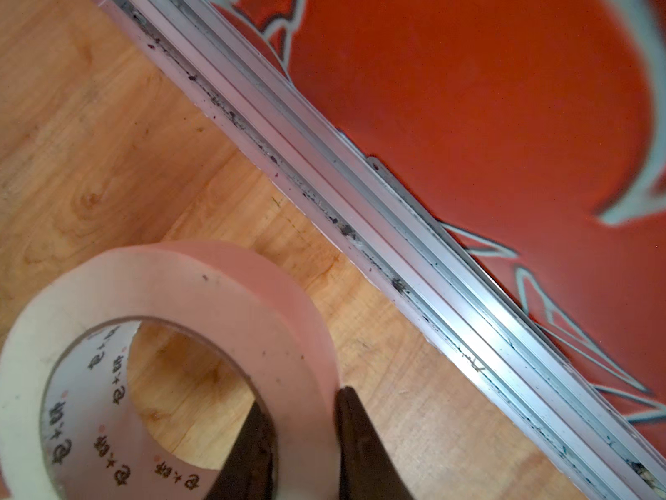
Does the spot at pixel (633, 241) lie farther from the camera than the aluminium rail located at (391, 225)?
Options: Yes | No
No

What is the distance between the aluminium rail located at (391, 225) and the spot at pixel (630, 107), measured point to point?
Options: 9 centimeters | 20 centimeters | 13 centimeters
13 centimeters

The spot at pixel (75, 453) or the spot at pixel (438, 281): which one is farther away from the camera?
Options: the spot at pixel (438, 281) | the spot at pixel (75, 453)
the spot at pixel (438, 281)

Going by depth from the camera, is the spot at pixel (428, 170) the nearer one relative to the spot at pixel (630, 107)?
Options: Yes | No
No

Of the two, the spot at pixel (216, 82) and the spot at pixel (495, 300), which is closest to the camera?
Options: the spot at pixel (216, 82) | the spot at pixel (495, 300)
the spot at pixel (216, 82)

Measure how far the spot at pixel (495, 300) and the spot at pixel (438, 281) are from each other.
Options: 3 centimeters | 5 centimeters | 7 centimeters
5 centimeters

